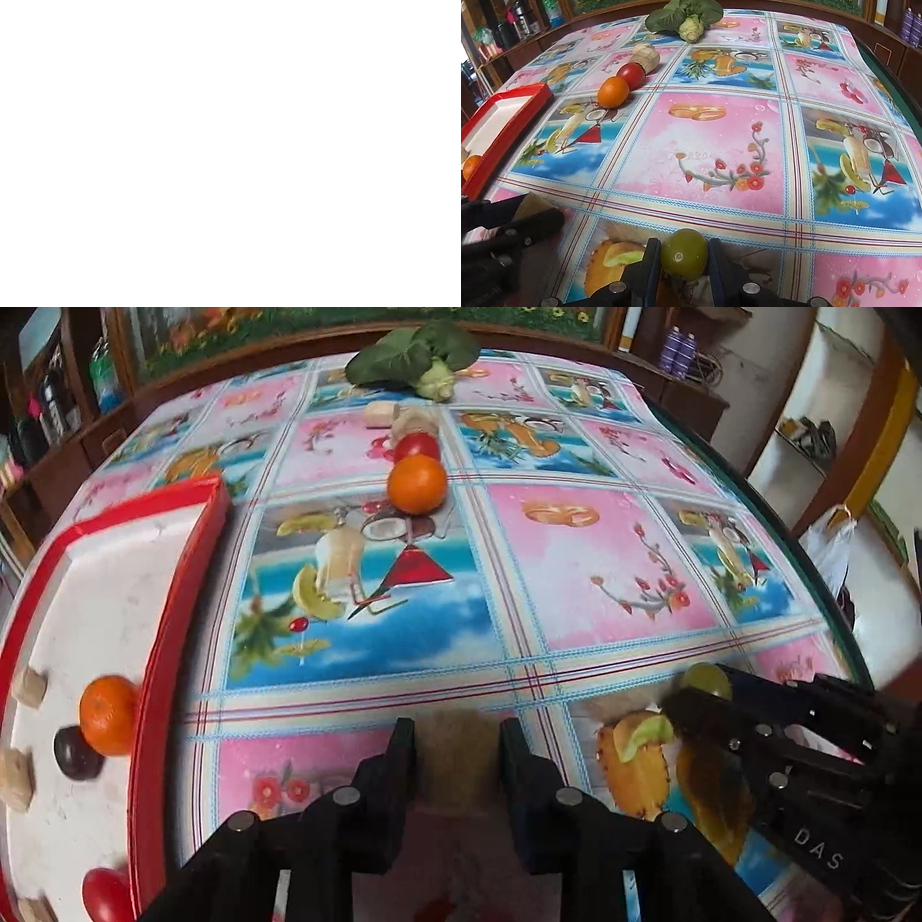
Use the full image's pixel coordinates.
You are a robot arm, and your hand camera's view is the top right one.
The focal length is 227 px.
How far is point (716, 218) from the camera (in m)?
0.138
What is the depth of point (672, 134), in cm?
18.6
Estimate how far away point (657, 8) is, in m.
0.927
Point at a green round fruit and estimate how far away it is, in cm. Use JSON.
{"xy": [684, 259], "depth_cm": 10.3}
